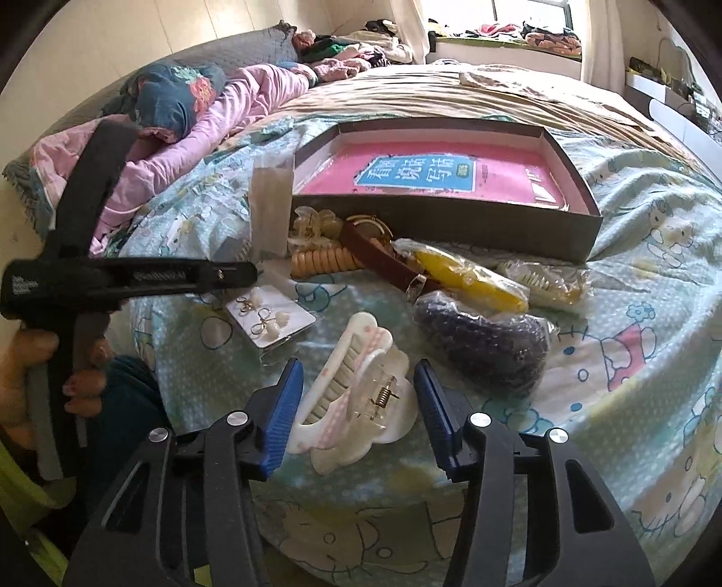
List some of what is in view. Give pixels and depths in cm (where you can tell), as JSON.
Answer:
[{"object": "orange coil tie", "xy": [324, 260]}, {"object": "pink quilt", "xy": [233, 103], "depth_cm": 65.7}, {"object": "dark open box", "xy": [450, 225], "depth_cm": 17.9}, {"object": "brown strap", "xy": [379, 258], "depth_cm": 15.7}, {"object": "earring card", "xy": [271, 318], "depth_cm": 16.2}, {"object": "clear packet", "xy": [271, 216]}]

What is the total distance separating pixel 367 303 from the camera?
0.164 metres

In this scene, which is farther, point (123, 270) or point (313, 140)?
point (313, 140)

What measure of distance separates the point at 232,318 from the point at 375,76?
4.500 ft

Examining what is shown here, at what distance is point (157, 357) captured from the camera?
0.193 m

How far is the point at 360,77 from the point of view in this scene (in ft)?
3.509

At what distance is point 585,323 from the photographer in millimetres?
123

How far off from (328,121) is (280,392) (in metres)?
0.601

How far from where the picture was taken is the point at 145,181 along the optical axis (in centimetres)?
41.2

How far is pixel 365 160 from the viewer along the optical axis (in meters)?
0.317

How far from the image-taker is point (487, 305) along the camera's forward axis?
0.399 feet

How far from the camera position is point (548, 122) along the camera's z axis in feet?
1.136

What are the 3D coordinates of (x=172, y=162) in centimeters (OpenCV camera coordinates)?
(-43.0, -30.9, 47.6)

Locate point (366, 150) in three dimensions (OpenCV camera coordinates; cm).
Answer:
(1.0, -19.9, 33.9)

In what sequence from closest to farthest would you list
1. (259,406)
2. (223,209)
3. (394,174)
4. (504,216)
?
(259,406) → (504,216) → (394,174) → (223,209)

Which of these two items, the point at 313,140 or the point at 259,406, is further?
the point at 313,140

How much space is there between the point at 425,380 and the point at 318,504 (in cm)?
7.8

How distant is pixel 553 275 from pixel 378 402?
0.118 m
